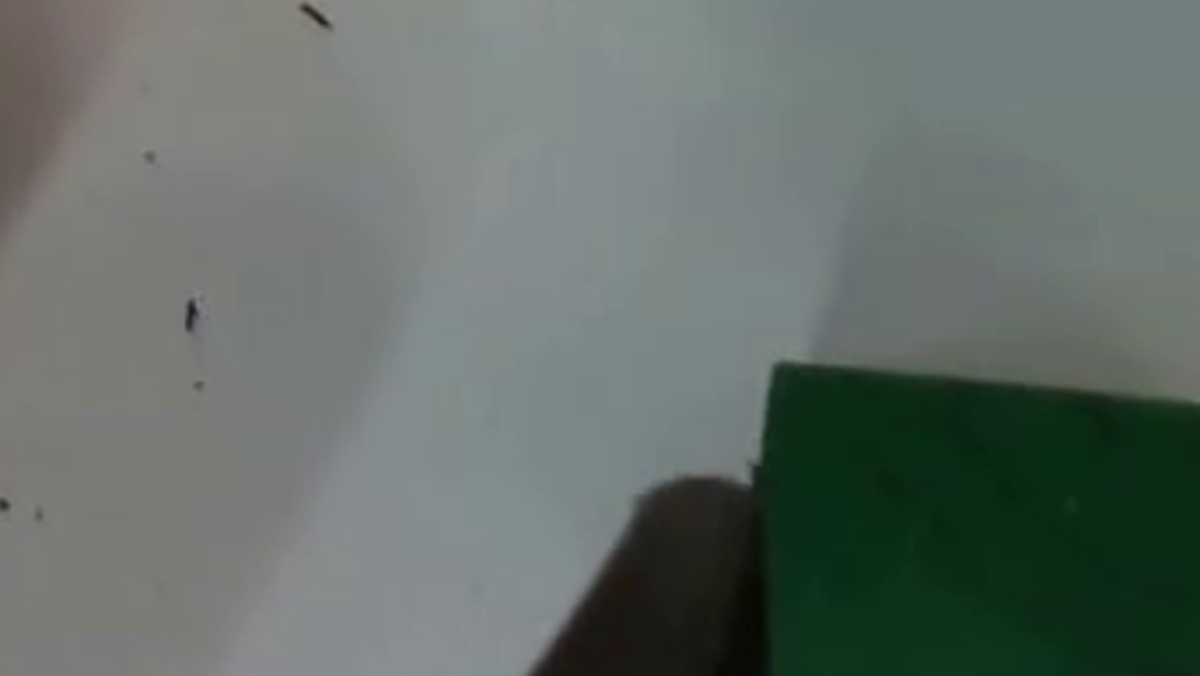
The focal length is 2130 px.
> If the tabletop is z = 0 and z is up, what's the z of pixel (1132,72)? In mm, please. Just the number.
0
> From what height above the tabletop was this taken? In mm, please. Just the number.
267
